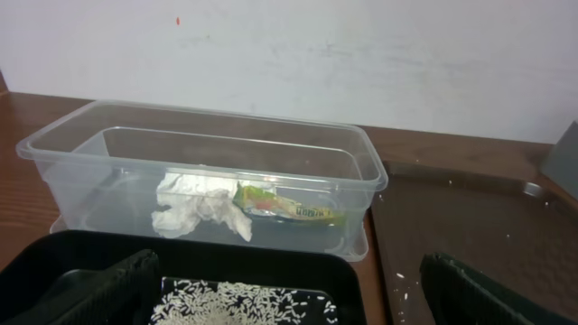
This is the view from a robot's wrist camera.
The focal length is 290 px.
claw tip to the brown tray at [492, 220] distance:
40.0 cm.
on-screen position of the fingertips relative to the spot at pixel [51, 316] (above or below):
Above.
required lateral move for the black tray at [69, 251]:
Left.
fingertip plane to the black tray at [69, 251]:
12.2 cm.
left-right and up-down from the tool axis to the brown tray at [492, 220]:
Right: 26.8 cm; down: 16.7 cm.
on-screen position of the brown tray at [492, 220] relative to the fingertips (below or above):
Above.
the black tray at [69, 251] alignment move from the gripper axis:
Left: 19.4 cm; down: 10.9 cm.
